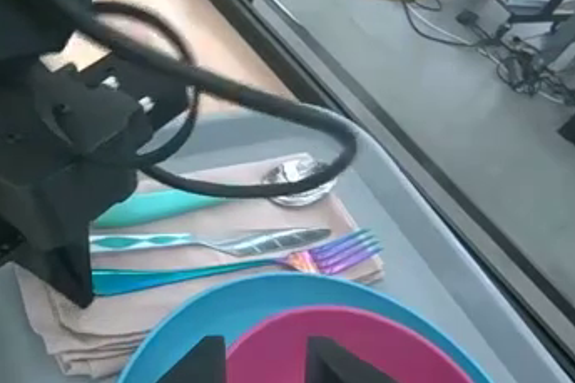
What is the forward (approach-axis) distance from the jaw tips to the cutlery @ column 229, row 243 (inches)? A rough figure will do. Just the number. 10
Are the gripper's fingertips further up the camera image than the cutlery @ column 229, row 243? no
